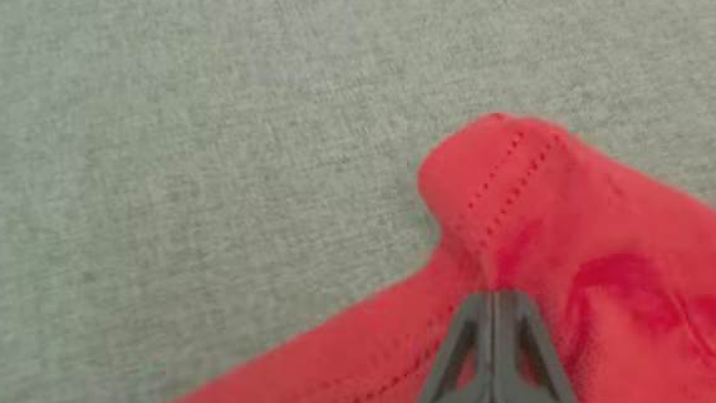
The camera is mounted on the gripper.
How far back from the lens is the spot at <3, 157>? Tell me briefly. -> In this image, the depth of the spot at <3, 157> is roughly 13.0 cm.
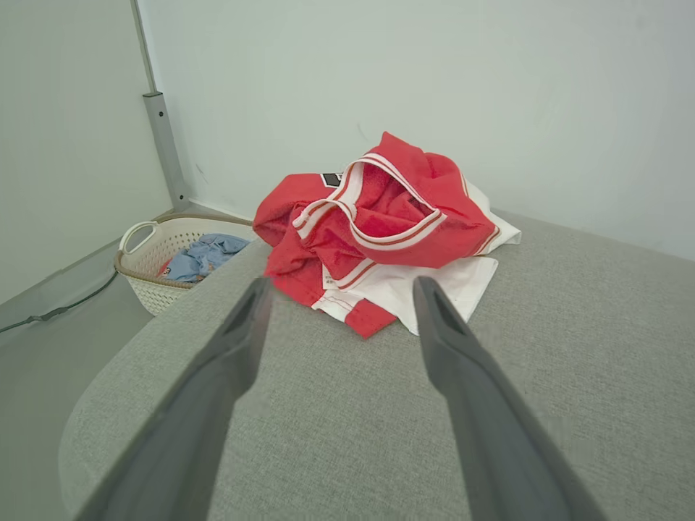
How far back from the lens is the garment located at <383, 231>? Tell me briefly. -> In this image, the depth of the garment located at <383, 231> is roughly 28.1 cm.
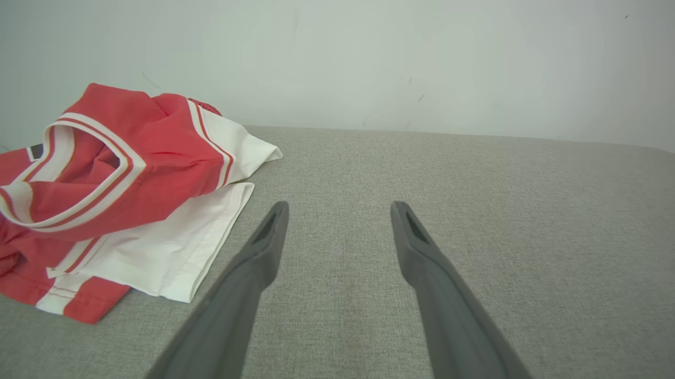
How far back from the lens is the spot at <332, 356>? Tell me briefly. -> In this image, the depth of the spot at <332, 356> is roughly 16.5 cm.
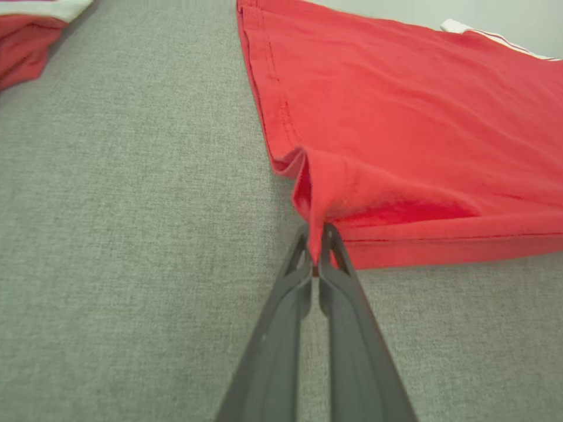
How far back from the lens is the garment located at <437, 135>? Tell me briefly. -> In this image, the depth of the garment located at <437, 135> is roughly 18.6 cm.
